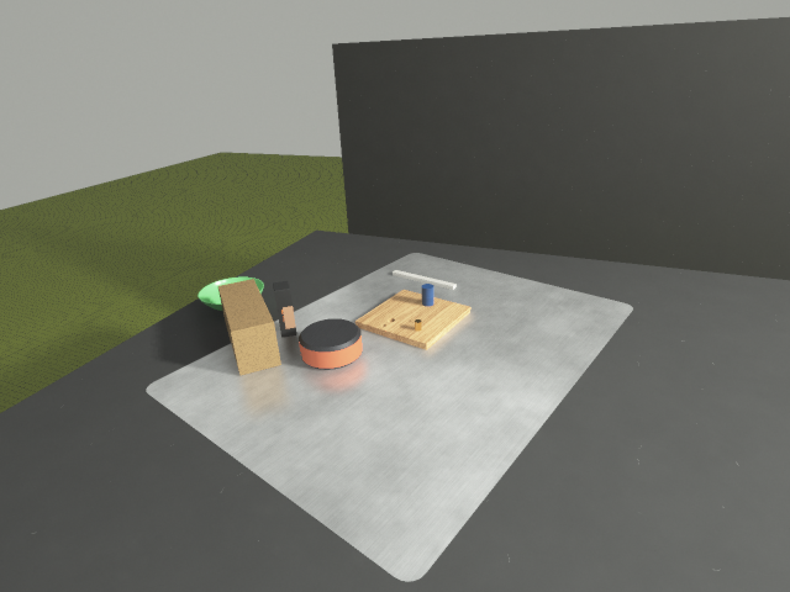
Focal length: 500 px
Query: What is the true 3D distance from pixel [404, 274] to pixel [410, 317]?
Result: 174 mm
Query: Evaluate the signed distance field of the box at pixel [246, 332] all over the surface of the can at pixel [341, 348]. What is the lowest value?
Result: 28 mm
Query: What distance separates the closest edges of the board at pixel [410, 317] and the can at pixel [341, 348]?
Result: 34 mm
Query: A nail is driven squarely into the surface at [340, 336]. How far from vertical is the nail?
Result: 0 degrees
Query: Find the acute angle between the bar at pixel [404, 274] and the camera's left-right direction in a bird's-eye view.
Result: 35 degrees
